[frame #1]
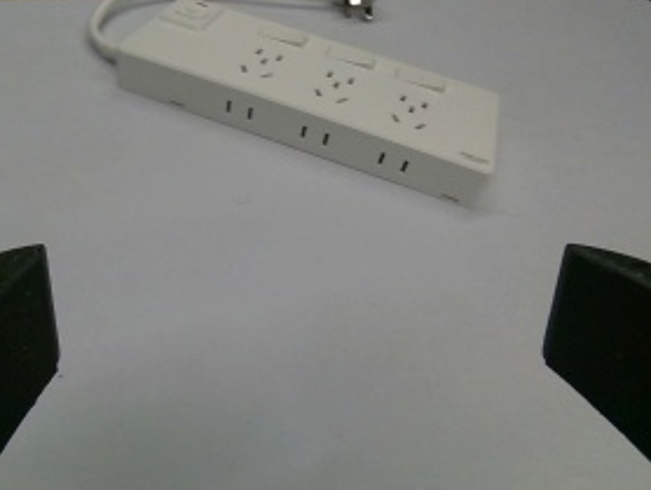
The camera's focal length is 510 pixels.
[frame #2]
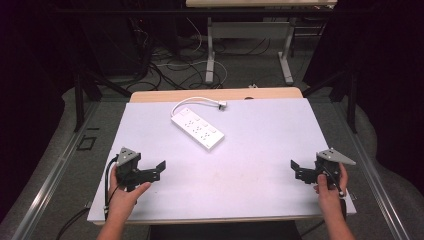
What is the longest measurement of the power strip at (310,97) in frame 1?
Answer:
8.4 inches
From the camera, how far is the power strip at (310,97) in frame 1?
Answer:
10.7 inches
